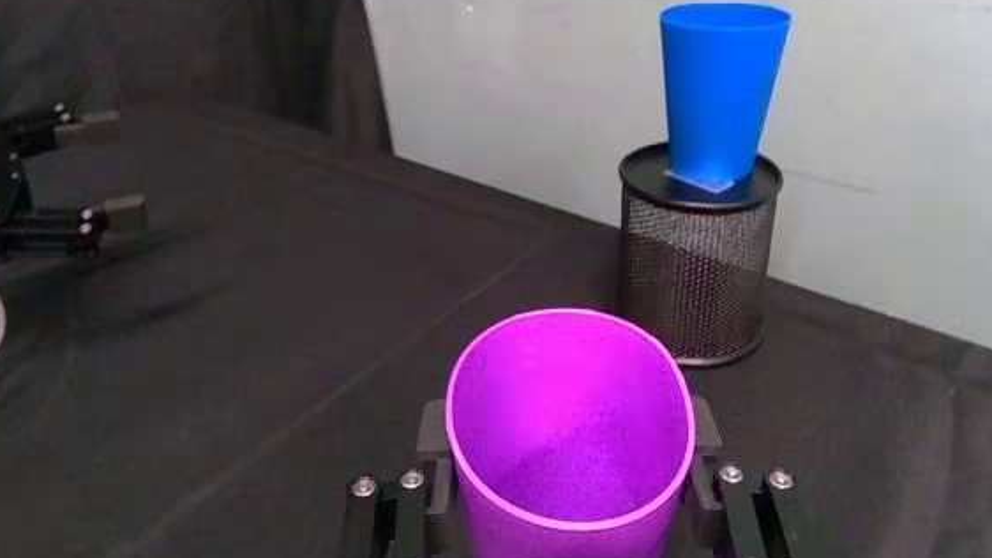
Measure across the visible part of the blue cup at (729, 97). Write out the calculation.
True size ≈ 5.0 cm
Edge pixels: (666, 97), (770, 97)
Size in the image = 770 - 666 = 104 px
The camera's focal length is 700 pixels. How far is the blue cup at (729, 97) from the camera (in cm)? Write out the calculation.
Depth = focal length * true size / size in the image = 700 * 5.0 / 104 = 33.7 cm
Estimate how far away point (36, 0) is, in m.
0.755
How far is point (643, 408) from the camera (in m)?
0.160
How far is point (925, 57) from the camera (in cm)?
57.4
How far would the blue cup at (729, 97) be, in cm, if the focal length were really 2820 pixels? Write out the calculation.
Depth = focal length * true size / size in the image = 2820 * 5.0 / 104 = 135.6 cm
